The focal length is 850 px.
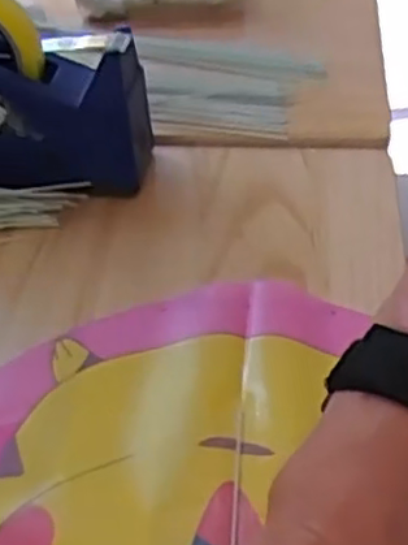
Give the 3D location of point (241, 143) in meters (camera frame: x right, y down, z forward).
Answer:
(0.027, -0.094, 0.641)

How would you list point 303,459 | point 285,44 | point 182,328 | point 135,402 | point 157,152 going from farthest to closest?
point 285,44, point 157,152, point 182,328, point 135,402, point 303,459

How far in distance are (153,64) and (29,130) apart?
19.6 centimetres

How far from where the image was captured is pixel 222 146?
0.642m

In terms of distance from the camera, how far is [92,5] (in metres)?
0.809

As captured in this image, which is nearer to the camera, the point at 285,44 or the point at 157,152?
the point at 157,152

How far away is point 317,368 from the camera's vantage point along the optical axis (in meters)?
0.445

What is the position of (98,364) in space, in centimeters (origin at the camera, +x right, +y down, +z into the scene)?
(-5.7, 5.0, 46.0)

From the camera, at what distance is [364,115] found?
0.660 m

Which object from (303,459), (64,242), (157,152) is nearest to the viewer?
(303,459)

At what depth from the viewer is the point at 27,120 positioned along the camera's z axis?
562 mm

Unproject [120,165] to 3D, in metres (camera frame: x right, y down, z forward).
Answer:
(-0.056, -0.071, 0.579)

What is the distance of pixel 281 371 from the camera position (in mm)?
442

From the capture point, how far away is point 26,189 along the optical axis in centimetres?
56.7

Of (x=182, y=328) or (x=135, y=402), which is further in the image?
(x=182, y=328)

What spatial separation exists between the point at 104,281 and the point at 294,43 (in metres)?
0.313

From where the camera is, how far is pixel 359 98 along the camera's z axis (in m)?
0.682

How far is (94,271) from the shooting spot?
553 millimetres

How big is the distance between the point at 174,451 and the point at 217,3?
1.677 feet

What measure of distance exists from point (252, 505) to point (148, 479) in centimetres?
5.1

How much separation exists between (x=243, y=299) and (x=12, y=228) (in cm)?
16.9

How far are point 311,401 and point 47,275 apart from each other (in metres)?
0.208

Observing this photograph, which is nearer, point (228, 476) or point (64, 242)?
point (228, 476)
